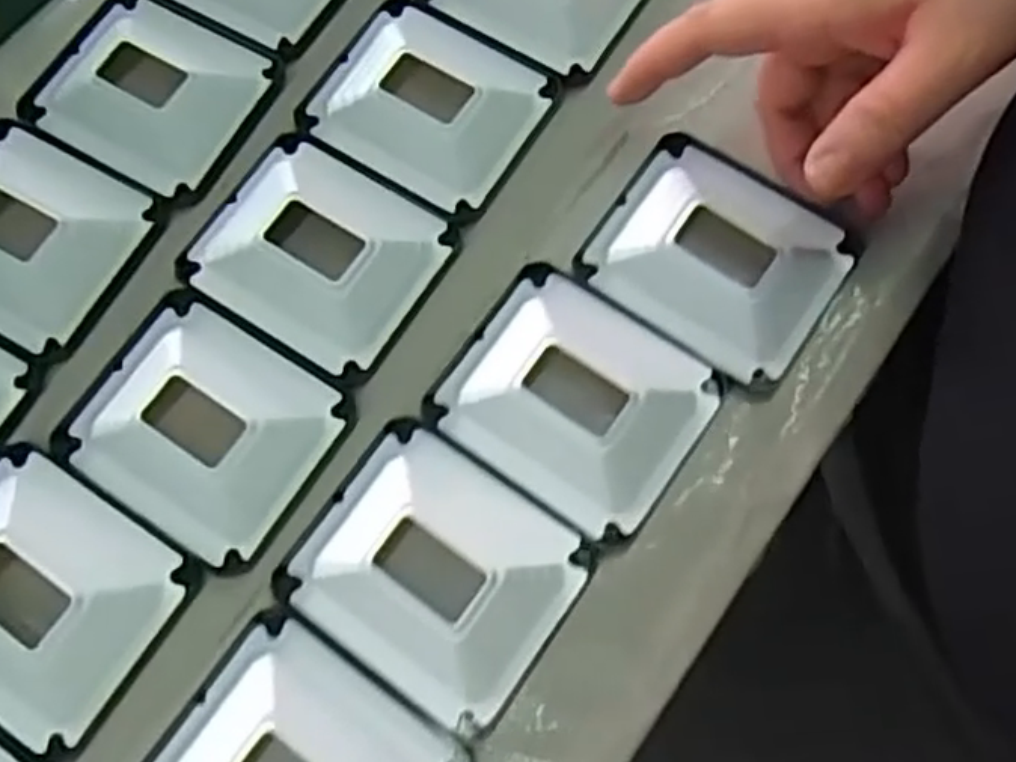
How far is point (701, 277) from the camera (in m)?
0.316
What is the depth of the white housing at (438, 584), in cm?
28.5
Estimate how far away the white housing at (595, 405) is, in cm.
30.2
